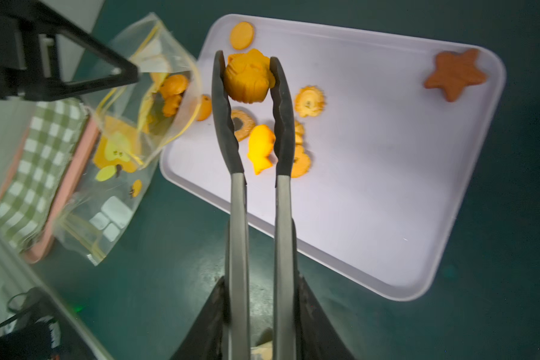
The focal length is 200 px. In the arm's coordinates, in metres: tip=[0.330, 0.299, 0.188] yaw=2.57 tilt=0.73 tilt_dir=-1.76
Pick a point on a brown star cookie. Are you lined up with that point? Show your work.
Brown star cookie: at (457, 73)
Where the gripper would land if lowered vertically: (260, 290)
Error right in the image ≈ 0.174 m
Error up in the image ≈ 0.179 m
Image right, in the arm's axes = (cos(yaw), sin(yaw)) = (cos(2.57), sin(2.57)) = (-0.841, 0.541)
Image up, in the arm's axes = (-sin(yaw), cos(yaw)) = (-0.541, -0.841)
Move = error right * image right + error up * image up = 0.174 * (-0.841, 0.541) + 0.179 * (-0.541, -0.841) = (-0.243, -0.056) m
Target = tip + move = (0.330, 0.299) + (-0.243, -0.056) = (0.087, 0.243) m
Distance to move = sqrt((-0.243)^2 + (-0.056)^2) = 0.249 m
Lined up (within 0.02 m)? 0.249 >= 0.02, so no
